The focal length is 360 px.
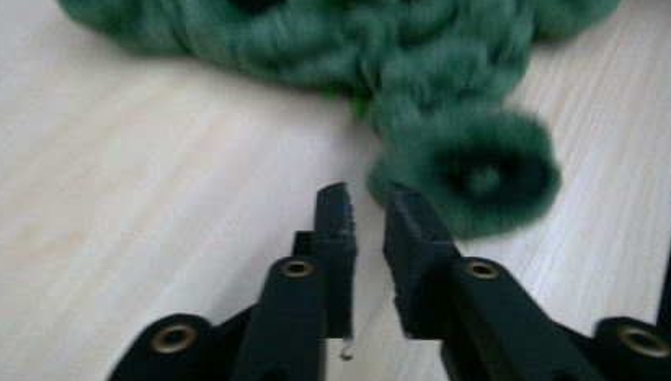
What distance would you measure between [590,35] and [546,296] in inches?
6.77

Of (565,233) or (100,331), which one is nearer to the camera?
(100,331)

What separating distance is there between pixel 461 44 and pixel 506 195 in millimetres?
92

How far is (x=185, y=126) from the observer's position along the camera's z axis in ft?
0.61

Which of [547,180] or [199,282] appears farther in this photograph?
[199,282]

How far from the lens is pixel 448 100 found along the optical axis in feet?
0.54

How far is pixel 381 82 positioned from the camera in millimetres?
167

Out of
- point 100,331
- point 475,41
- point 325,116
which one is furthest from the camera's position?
point 325,116

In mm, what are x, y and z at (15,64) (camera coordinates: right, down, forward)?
(-181, -71, 200)

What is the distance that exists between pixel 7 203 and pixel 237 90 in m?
0.12

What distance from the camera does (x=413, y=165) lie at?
11.3 centimetres

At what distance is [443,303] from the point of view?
7.5cm

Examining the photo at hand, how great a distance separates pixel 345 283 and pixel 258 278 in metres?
0.08

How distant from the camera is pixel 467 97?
0.17 meters

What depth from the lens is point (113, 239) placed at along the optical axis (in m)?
0.16

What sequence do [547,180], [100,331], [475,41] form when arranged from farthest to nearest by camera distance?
[475,41] > [100,331] > [547,180]

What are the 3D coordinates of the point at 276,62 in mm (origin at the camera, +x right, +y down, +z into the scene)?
(-30, -65, 181)

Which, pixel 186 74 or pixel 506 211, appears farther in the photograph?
pixel 186 74

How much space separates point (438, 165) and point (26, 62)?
23.5 cm

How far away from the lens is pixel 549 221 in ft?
0.55

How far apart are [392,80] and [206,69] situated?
11.0 cm

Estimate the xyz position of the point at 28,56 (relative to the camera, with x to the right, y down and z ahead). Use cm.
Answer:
(-17.6, -7.7, 20.3)

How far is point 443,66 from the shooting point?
6.35 inches
